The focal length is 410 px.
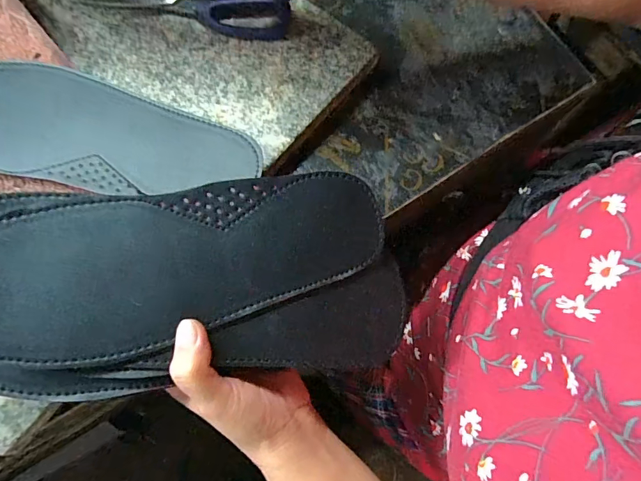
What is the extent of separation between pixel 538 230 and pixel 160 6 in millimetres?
349

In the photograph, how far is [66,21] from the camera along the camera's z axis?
358 mm

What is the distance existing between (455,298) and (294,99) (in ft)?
0.722

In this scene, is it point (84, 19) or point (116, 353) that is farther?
point (84, 19)

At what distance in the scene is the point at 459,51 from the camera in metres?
0.385

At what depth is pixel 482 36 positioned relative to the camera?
390 mm

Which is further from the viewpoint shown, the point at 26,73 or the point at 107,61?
the point at 107,61

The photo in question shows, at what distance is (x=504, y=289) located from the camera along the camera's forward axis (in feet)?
0.929

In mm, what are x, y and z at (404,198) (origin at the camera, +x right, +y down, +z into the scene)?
(68, -33, 337)

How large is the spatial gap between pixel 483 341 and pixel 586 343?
3.37 inches

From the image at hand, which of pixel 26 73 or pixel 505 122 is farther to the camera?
pixel 505 122

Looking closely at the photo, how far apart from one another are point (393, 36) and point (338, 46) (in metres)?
0.062

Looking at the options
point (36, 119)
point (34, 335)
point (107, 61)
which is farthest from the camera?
point (107, 61)

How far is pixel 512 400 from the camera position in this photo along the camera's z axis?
0.229 m

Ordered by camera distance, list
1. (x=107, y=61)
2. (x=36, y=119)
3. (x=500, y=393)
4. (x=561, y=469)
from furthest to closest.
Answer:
(x=107, y=61), (x=36, y=119), (x=500, y=393), (x=561, y=469)

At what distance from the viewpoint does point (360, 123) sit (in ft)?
1.173

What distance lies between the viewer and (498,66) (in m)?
0.382

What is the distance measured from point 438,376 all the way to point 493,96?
251 millimetres

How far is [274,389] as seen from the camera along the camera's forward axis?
265 millimetres

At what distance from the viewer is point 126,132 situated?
0.298m

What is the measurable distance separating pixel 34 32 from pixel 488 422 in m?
0.422

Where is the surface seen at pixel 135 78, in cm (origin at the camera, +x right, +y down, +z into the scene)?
(-15.1, -13.1, 34.2)

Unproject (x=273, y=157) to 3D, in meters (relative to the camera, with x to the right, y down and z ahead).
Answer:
(-0.036, -0.064, 0.324)
